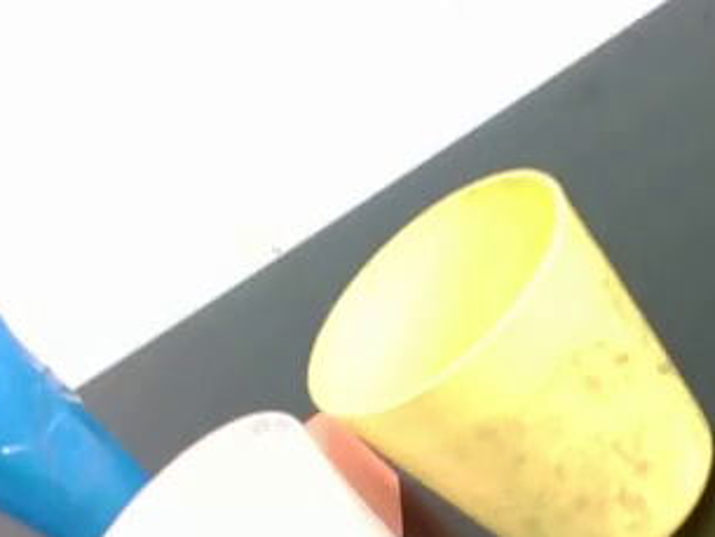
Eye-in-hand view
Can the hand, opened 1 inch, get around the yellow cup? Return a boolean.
false
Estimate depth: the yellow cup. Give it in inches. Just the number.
11.4
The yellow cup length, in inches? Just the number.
4.0
